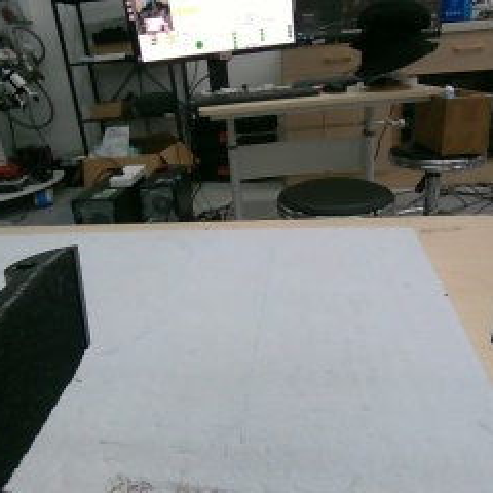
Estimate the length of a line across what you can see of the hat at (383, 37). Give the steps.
True size ≈ 24.7 cm
Edge pixels: (351, 44), (428, 28)
Size in pixels = √((428 − 351)² + (44 − 28)²) = 79 px
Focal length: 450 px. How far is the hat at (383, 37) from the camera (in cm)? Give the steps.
Distance = focal length × true size / size in pixels = 450 × 24.7 / 79 = 140.7 cm
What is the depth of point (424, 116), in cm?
157.9
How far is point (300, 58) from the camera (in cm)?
246.9
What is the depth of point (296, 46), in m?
1.730
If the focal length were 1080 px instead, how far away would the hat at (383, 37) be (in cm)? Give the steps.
Distance = focal length × true size / size in pixels = 1080 × 24.7 / 79 = 337.7 cm
